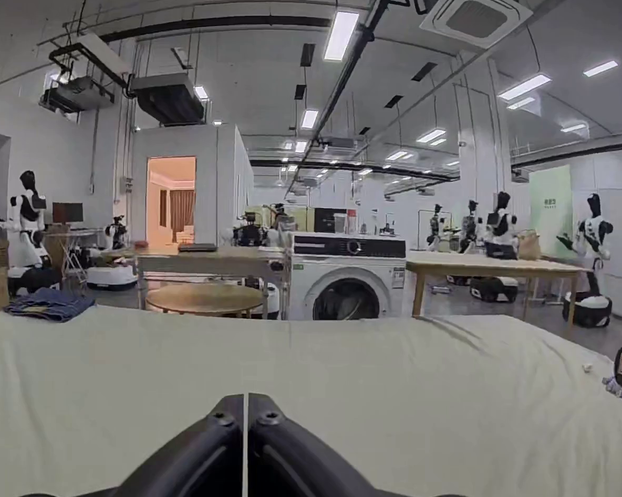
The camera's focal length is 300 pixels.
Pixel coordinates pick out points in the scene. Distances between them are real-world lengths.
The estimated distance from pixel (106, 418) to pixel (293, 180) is 8.29 m.
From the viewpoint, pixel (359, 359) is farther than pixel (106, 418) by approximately 0.37 m.
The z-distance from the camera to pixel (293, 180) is 8.33 m.
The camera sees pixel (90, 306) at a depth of 0.85 m.
